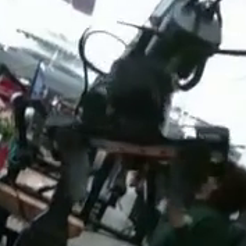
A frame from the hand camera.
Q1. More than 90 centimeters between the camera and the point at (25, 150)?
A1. Yep

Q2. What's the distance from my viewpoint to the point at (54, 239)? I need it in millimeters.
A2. 756 millimeters

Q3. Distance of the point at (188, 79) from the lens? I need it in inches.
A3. 19.0 inches

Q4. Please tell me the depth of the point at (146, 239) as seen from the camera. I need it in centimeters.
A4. 230.5 centimeters

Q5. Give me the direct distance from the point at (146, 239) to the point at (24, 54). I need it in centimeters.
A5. 393.7 centimeters

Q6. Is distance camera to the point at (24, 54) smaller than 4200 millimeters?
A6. Nope

